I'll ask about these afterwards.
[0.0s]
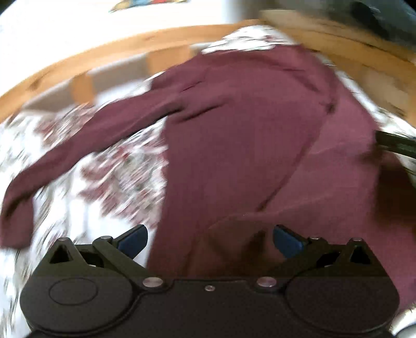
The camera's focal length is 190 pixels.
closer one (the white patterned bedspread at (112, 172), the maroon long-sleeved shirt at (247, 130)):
the white patterned bedspread
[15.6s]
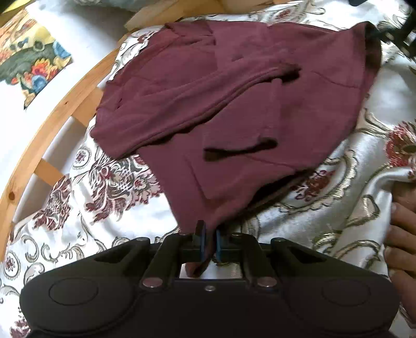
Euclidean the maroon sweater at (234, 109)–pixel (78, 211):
326 millimetres
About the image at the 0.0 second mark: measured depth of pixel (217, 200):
208 millimetres
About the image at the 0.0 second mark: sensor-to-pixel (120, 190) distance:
226 millimetres
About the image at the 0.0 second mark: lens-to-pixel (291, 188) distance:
203 millimetres
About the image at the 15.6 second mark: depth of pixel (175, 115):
287 millimetres
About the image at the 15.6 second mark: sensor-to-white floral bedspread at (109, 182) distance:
290 millimetres
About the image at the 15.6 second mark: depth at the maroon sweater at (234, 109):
220 millimetres
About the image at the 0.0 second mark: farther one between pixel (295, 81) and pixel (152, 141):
pixel (295, 81)
